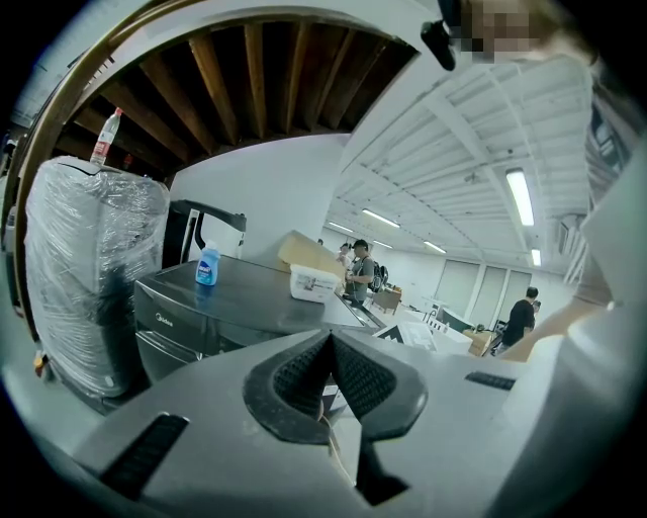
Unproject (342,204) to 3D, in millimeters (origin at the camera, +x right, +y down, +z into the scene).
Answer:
(468, -1485, 4230)

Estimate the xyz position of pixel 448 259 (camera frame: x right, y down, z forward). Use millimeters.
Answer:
(4438, 108, 4665)

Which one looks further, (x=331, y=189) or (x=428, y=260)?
(x=428, y=260)

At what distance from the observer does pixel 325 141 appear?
1522 millimetres

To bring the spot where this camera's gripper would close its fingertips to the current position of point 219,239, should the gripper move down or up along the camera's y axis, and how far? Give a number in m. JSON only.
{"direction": "up", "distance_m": 0.179}

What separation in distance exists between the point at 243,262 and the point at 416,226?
14.567 feet

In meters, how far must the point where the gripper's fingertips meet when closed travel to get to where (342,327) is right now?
0.275

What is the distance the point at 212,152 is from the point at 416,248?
5.897 meters

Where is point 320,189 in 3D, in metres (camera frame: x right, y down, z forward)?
(-0.056, -0.772, 1.673)

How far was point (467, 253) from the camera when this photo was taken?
3.754 metres

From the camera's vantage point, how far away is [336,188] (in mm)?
3524

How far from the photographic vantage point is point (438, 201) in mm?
2395

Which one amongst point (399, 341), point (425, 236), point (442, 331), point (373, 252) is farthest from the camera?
point (373, 252)

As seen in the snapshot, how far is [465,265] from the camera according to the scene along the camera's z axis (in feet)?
13.496

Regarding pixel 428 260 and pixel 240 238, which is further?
pixel 428 260

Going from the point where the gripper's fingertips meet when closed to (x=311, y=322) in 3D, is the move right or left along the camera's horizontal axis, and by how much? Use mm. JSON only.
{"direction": "left", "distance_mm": 41}

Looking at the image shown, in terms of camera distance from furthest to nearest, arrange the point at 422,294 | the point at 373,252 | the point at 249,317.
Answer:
the point at 373,252, the point at 422,294, the point at 249,317

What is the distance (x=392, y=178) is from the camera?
234.9 centimetres

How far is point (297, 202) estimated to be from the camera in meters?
1.604

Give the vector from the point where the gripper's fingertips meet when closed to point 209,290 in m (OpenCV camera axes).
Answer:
(-0.285, 0.029, 0.199)

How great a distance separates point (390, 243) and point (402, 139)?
4.109 meters

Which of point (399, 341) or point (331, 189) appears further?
point (331, 189)

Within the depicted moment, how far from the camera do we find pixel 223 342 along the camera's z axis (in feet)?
0.768

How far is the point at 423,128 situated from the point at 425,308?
5.233 m

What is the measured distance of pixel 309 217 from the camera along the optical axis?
1.701 meters

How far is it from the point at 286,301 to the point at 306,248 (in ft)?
2.491

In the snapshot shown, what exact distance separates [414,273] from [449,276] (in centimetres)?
124.3
